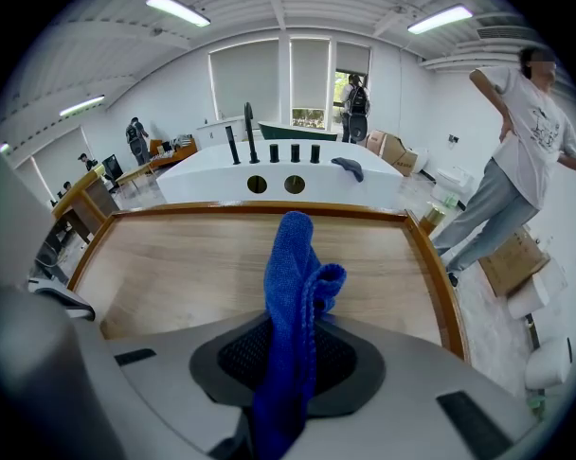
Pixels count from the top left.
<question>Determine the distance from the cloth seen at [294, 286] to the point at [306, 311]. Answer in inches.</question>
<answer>0.7in</answer>
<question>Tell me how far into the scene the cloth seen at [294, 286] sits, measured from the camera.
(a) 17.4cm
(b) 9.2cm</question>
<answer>(b)</answer>
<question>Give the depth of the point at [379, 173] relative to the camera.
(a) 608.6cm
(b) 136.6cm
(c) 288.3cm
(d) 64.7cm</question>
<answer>(d)</answer>
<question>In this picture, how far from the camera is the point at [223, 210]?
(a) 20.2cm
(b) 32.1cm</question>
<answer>(a)</answer>
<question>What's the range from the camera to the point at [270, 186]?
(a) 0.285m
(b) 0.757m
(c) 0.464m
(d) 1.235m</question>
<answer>(b)</answer>
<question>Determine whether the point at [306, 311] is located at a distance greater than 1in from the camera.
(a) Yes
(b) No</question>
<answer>(a)</answer>
